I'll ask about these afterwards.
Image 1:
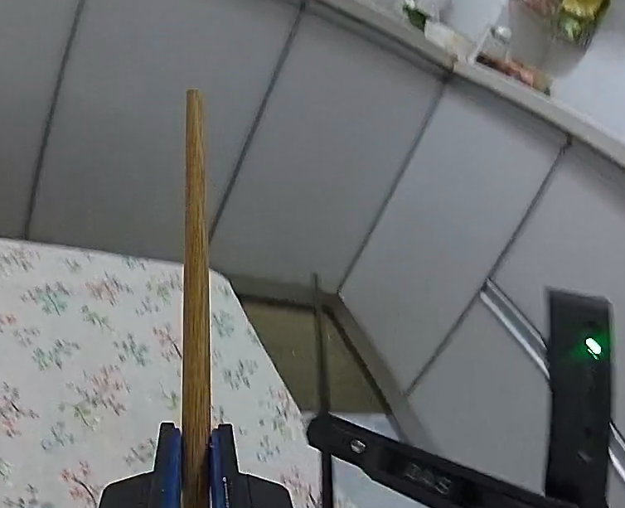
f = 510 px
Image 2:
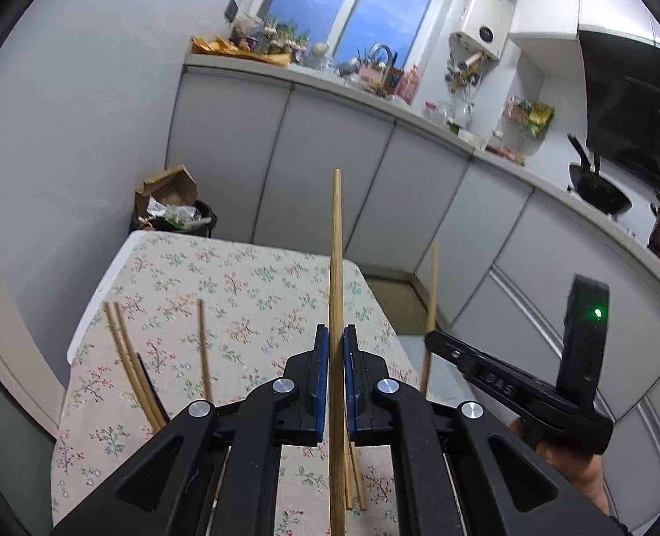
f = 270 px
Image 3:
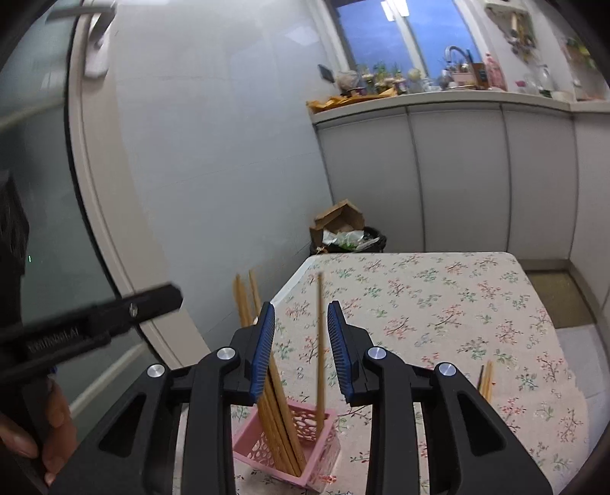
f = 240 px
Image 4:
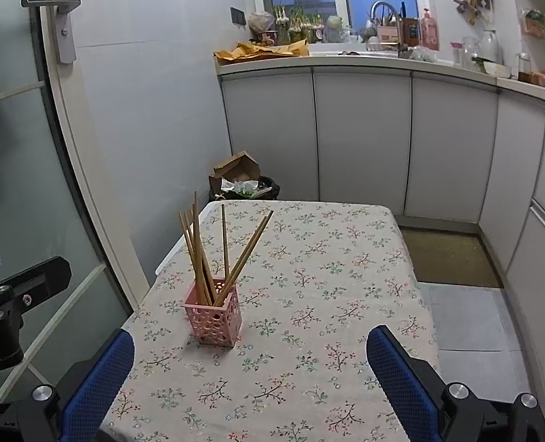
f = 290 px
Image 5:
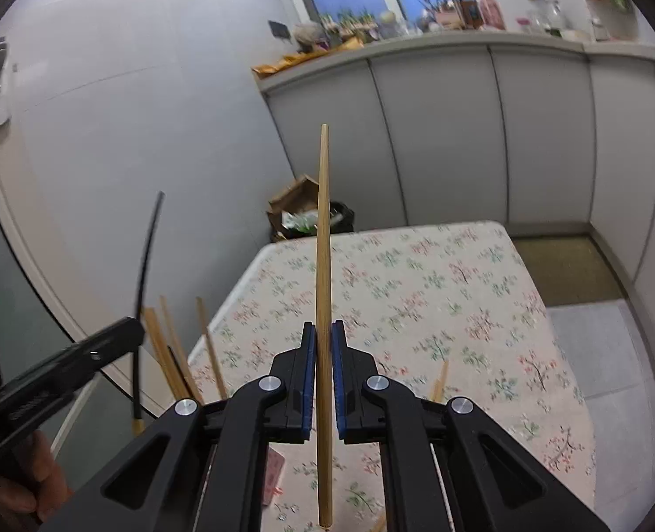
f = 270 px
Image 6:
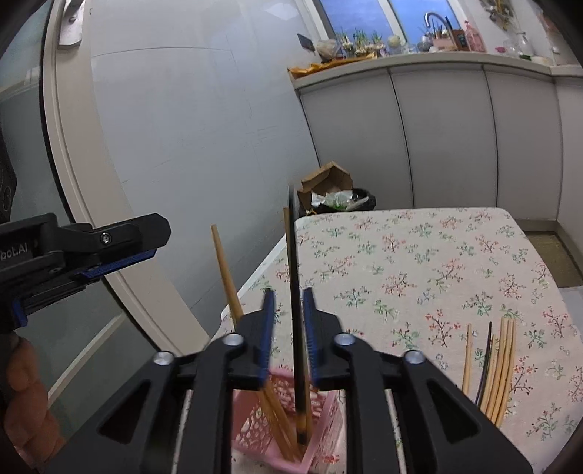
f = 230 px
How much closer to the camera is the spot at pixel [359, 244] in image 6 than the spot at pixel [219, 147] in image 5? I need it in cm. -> 21.8 centimetres
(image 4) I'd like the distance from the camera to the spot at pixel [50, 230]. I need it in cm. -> 38.2 centimetres
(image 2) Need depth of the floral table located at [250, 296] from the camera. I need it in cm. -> 50.1 centimetres
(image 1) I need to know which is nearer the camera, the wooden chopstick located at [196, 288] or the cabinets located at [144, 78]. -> the wooden chopstick
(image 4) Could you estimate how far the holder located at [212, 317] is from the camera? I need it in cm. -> 43.7 centimetres
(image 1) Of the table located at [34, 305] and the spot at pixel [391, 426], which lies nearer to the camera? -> the table located at [34, 305]
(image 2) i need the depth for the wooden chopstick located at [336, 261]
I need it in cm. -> 14.5 centimetres
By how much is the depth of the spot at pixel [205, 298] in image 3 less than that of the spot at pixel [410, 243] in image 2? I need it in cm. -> 72.6 centimetres
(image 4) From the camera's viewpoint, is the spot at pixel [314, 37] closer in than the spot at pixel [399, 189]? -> no
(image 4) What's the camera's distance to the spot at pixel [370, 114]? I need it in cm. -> 109.0 centimetres
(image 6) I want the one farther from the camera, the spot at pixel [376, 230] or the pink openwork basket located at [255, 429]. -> the spot at pixel [376, 230]
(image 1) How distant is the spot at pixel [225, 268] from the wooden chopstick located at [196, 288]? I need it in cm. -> 107.9 centimetres
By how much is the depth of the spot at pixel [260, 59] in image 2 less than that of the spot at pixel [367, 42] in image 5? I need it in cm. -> 33.6 centimetres
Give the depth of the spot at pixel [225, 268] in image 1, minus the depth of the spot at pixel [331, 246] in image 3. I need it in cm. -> 44.3 centimetres
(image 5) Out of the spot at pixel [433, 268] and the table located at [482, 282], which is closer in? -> the table located at [482, 282]
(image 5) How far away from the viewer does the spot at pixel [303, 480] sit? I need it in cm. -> 23.2 centimetres
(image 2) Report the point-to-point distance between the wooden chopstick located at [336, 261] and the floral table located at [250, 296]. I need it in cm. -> 39.3 centimetres
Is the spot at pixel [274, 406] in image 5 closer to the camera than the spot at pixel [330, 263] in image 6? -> yes
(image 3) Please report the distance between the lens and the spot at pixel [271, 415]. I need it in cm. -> 18.0 centimetres
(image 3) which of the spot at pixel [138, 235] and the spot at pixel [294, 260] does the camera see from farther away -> the spot at pixel [294, 260]
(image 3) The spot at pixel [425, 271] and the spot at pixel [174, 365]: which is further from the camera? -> the spot at pixel [425, 271]
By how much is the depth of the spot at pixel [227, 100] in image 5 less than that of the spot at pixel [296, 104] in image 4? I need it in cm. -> 46.8 centimetres
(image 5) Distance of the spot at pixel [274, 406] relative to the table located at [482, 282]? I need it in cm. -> 41.5 centimetres
